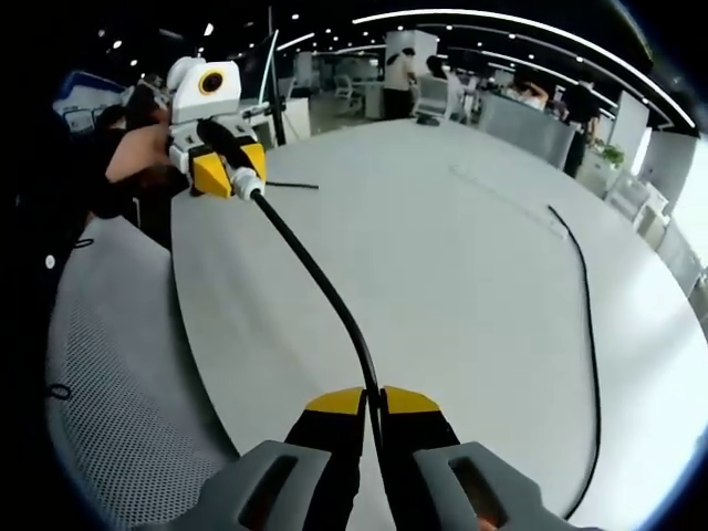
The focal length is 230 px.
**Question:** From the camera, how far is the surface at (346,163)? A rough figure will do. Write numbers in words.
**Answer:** Four hundred eighty-eight millimetres.

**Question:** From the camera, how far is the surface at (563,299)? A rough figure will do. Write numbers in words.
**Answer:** Two hundred forty-four millimetres.

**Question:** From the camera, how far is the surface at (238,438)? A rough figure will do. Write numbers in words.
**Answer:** One hundred fifty-two millimetres.

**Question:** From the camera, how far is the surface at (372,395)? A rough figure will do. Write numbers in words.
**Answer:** One hundred nine millimetres.

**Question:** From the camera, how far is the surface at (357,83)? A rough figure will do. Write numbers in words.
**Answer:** Three thousand three hundred eighty-seven millimetres.

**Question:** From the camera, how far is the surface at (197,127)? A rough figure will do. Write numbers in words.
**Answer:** One hundred fifty-eight millimetres.

